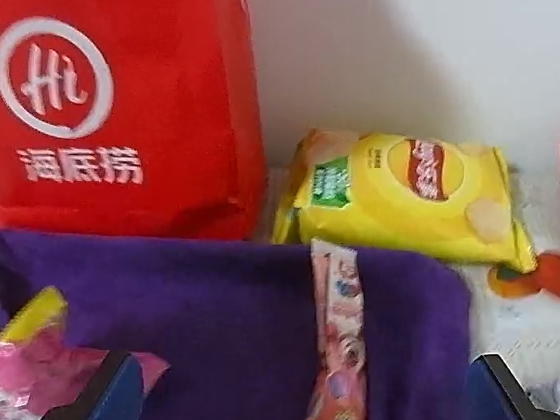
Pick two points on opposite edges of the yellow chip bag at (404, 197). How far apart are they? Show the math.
True span ≈ 17.5 cm
Edges: (287, 180), (517, 215)
Span in pixels = √((517 − 287)² + (215 − 180)²) = 233 px
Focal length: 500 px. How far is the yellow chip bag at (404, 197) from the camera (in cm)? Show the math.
Distance from the camera = focal length × true span ÷ span in pixels = 500 × 17.5 ÷ 233 = 37.6 cm
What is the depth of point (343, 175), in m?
0.356
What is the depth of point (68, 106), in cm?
27.8
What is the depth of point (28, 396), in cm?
22.0
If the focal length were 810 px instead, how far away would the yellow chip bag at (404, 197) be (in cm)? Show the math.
Distance from the camera = focal length × true span ÷ span in pixels = 810 × 17.5 ÷ 233 = 60.8 cm
